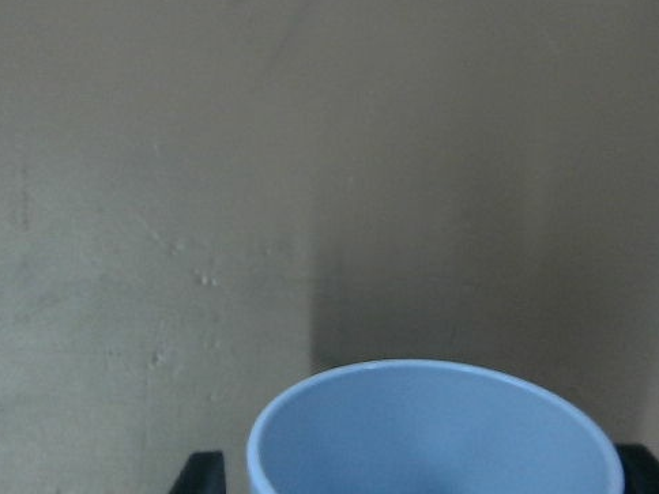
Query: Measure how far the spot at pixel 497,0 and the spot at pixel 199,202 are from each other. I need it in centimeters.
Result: 9.5 cm.
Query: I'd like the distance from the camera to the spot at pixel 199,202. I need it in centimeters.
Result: 17.1 cm.
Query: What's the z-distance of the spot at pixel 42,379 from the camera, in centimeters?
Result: 17.9 cm.
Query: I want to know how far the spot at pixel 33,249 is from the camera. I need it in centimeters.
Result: 17.3 cm.
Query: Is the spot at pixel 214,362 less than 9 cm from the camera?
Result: No.
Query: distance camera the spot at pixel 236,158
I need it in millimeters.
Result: 169 mm.
